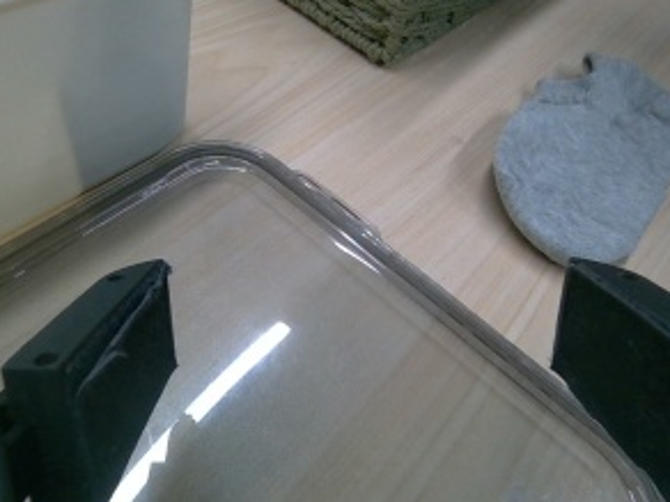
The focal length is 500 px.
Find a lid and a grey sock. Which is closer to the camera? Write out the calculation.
Lid: pixel (354, 413), depth ≈ 14.5 cm
Grey sock: pixel (595, 143), depth ≈ 23.7 cm
Depths: 14.5 < 23.7
Closer to the camera: lid
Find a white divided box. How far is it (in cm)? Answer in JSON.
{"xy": [8, 88], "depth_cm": 11.8}
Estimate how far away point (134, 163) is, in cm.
17.7
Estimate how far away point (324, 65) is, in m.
0.24
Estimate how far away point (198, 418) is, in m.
0.14
